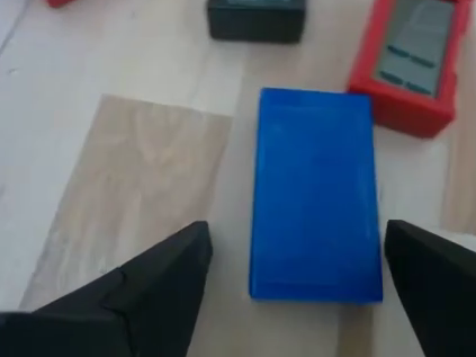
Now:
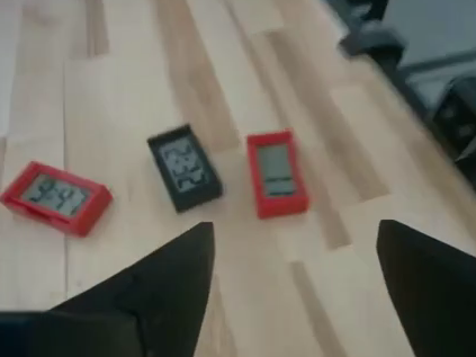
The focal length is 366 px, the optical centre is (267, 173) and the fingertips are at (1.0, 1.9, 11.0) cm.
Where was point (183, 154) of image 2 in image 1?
out of view
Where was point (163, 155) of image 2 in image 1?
out of view
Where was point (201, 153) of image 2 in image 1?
out of view
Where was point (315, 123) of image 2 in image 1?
out of view
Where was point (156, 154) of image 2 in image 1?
out of view
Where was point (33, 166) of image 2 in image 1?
out of view
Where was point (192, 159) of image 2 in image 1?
out of view
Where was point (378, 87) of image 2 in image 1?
out of view
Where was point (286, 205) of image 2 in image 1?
[405, 105]
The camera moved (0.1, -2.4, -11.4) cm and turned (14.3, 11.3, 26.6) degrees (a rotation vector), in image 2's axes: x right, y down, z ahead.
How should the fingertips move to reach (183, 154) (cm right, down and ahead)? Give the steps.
In image 1: out of view, so can't triangulate
Depth by eye ~ 26.5 cm
Right of the camera = (x - centre x) * depth / focal length = (183 - 267) * 26.5 / 366 = -6.1 cm
Down from the camera = (y - centre y) * depth / focal length = (154 - 173) * 26.5 / 366 = -1.4 cm
From the fingertips = (right, down, depth) - fingertips = (-6.1, -1.4, 26.5) - (1.0, 1.9, 11.0) = (-7.1, -3.3, 15.5) cm
Is that point where the fingertips would close? no
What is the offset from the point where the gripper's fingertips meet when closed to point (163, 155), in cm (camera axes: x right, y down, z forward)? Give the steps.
In image 1: out of view, so can't triangulate
Depth by eye ~ 26.5 cm
Right of the camera = (x - centre x) * depth / focal length = (163 - 267) * 26.5 / 366 = -7.5 cm
Down from the camera = (y - centre y) * depth / focal length = (155 - 173) * 26.5 / 366 = -1.3 cm
From the fingertips = (right, down, depth) - fingertips = (-7.5, -1.3, 26.5) - (1.0, 1.9, 11.0) = (-8.5, -3.2, 15.5) cm
Is that point where the fingertips would close? no
